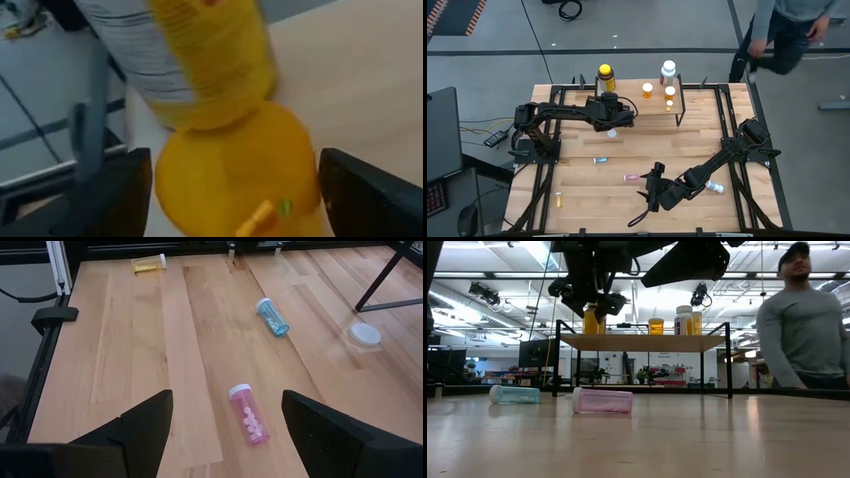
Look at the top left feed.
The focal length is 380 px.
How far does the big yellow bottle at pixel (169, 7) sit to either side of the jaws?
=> left 2.3 centimetres
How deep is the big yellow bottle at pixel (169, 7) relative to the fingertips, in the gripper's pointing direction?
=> 4.0 centimetres
